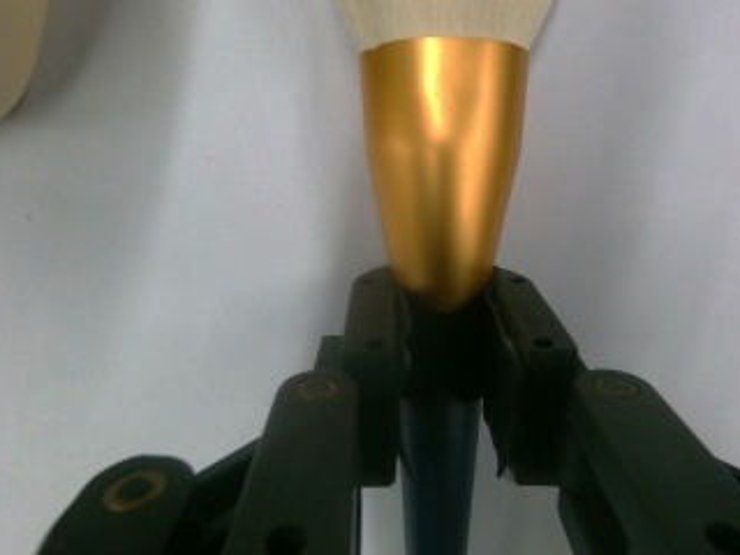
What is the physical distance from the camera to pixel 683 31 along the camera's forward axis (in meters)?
0.102

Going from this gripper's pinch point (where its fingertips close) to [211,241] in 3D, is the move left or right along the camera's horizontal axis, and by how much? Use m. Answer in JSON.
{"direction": "left", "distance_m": 0.047}

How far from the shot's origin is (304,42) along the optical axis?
0.329 feet

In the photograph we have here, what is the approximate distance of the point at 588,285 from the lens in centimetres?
10.8

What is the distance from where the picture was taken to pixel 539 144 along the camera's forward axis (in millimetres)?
104

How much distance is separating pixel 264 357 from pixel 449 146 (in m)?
0.060

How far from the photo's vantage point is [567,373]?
0.066 meters

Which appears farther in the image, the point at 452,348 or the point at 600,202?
the point at 600,202

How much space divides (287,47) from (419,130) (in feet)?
0.139

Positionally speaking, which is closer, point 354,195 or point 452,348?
point 452,348

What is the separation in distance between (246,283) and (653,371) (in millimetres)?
93

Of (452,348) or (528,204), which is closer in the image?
(452,348)

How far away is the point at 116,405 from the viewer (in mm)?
108

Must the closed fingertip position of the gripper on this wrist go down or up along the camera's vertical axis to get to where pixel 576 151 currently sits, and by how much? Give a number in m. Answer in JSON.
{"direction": "up", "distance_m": 0.034}

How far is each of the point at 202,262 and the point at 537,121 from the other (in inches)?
2.98

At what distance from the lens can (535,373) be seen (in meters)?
0.066

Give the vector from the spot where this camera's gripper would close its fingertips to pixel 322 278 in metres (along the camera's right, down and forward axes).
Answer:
(-0.024, -0.007, -0.007)

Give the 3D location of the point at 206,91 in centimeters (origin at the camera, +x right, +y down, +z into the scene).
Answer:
(-3.2, -3.7, 10.1)

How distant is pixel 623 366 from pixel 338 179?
0.249 feet

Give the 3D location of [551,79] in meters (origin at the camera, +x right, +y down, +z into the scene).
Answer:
(0.038, -0.041, 0.102)

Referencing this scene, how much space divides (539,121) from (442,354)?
0.055 metres

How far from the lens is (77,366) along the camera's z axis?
107 millimetres

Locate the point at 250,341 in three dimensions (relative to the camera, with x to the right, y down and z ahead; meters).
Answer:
(-0.025, 0.013, 0.107)

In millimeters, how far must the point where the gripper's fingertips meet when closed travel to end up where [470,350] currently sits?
29

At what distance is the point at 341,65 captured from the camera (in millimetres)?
101
